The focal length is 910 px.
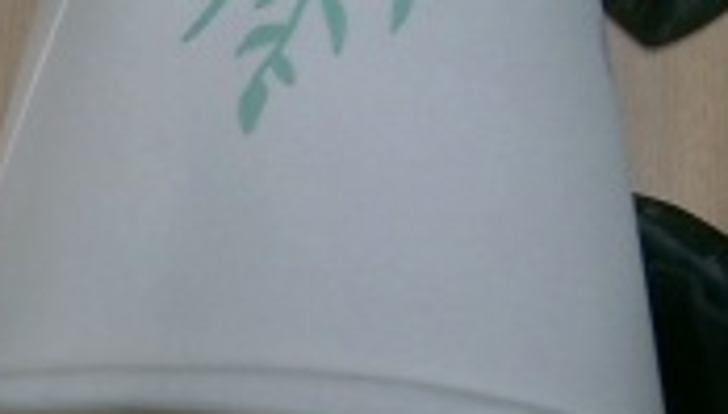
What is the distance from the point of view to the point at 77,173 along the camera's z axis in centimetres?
5.6

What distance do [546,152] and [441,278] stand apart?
14mm

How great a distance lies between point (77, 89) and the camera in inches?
2.33

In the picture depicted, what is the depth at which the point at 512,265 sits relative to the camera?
0.187 feet

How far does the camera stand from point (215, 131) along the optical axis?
54 mm

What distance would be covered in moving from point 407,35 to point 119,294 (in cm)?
2.4

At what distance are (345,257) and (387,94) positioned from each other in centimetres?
1.1

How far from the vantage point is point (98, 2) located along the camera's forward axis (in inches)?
2.43

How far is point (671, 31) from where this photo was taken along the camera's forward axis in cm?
9.9

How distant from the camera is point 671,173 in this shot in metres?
0.216

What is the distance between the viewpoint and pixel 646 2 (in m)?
0.101

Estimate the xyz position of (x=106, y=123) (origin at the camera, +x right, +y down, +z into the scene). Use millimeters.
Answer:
(-16, -5, 56)

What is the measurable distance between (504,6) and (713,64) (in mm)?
175

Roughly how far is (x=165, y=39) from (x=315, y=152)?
1.3cm

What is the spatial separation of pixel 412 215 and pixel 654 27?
0.181 ft

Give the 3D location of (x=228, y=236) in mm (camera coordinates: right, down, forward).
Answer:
(-8, 2, 51)

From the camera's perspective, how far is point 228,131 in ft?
0.178

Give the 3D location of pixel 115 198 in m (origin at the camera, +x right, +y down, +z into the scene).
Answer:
(-0.015, -0.001, 0.054)
